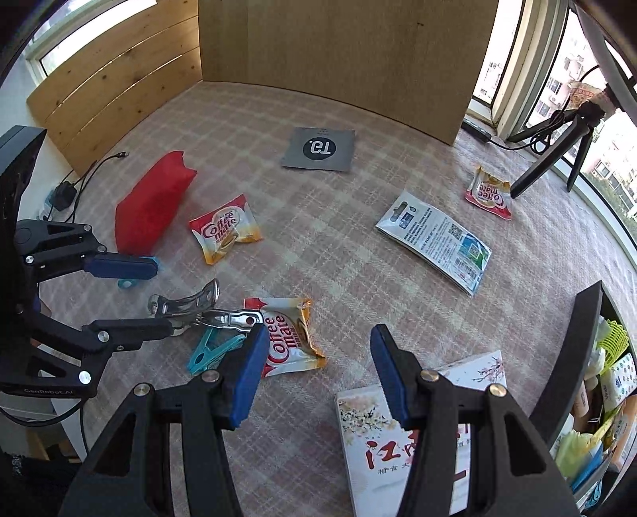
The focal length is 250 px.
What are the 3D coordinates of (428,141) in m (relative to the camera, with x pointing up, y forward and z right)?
(0.158, 0.263, 0.139)

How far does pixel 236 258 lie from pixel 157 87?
49.1cm

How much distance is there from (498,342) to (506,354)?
1.5cm

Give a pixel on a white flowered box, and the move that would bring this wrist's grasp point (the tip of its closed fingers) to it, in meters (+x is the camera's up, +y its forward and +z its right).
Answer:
(362, 430), offset (-0.059, -0.012, 0.023)

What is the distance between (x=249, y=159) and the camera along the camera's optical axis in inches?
10.18

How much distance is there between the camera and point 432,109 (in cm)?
23.8

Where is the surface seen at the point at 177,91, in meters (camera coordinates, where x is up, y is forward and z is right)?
(0.395, 0.383, -0.322)

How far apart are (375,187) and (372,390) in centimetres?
18.4

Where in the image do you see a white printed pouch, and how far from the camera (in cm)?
(436, 244), 19.6 cm

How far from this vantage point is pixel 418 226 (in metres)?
0.20

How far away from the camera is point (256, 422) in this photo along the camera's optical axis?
150mm

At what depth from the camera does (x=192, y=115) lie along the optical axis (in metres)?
0.33

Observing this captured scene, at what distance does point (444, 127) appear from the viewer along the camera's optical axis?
0.25m

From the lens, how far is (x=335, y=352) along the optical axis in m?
0.17

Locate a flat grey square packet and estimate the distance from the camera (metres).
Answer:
(320, 150), 0.251 metres

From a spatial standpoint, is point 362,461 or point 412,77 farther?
point 412,77

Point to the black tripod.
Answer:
(557, 155)

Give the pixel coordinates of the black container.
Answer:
(577, 358)

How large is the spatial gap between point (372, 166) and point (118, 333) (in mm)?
265

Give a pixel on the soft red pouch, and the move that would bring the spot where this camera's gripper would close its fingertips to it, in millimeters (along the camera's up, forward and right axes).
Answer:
(149, 206), offset (92, 59, -162)

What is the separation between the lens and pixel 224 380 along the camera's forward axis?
0.245 ft

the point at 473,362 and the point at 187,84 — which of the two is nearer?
the point at 473,362

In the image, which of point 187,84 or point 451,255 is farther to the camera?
point 187,84
